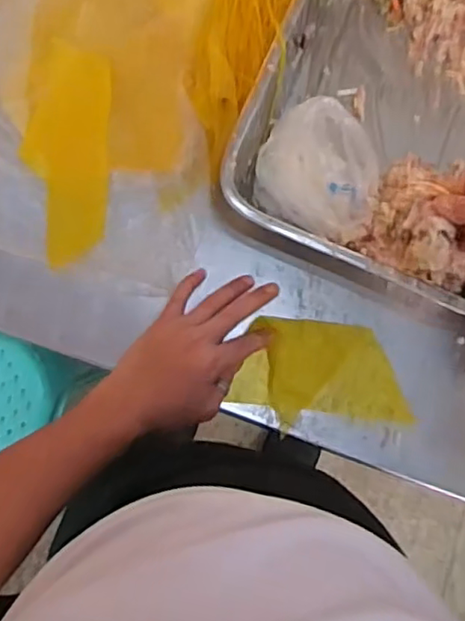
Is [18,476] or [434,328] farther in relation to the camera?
[434,328]

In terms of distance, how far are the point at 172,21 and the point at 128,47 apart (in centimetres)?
5.4

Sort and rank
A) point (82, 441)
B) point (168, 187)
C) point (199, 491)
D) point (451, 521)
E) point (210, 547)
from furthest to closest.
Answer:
point (451, 521) > point (168, 187) > point (82, 441) > point (199, 491) > point (210, 547)

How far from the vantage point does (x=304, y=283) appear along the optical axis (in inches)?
25.38

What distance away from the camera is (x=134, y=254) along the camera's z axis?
2.062ft

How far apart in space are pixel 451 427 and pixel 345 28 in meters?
0.45

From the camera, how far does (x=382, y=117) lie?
0.66 m

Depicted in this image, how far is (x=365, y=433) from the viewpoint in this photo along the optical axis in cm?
63.2

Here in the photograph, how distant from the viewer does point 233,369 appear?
0.59m

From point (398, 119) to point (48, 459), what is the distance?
19.76 inches

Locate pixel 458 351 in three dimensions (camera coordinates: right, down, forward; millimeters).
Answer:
(233, 40, 654)

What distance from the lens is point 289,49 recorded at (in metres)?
0.60

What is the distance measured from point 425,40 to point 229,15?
0.732ft

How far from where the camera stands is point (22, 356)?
867mm

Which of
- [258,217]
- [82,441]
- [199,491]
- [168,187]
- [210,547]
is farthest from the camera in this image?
[168,187]

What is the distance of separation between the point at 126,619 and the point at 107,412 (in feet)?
0.71

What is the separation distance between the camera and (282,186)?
604 mm

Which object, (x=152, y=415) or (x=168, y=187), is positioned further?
(x=168, y=187)

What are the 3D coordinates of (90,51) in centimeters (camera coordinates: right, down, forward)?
(-14.9, -27.2, 60.2)

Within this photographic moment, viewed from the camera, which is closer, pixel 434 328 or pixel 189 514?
pixel 189 514

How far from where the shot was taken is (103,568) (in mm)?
348

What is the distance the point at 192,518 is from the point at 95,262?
1.047 feet

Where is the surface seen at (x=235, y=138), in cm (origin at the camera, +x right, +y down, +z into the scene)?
(0.3, -16.4, 56.4)
